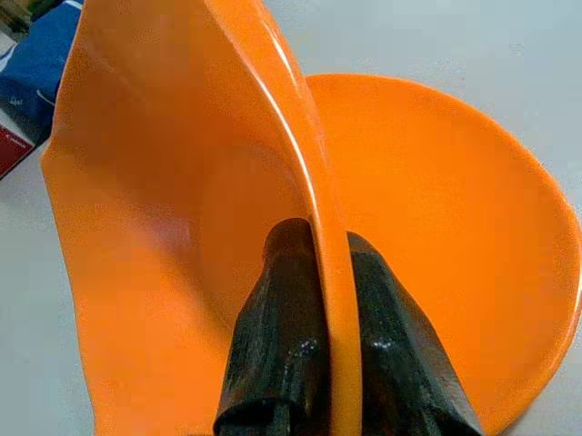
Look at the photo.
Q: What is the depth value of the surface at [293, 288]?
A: Approximately 6.3 centimetres
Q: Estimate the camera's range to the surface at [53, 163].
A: Approximately 17.3 centimetres
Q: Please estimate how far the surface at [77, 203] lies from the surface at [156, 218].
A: Approximately 4.0 centimetres
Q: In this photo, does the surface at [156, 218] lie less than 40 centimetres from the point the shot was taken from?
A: Yes
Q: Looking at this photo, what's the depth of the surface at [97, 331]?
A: Approximately 16.9 centimetres
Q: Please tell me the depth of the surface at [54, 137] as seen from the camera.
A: Approximately 16.8 centimetres
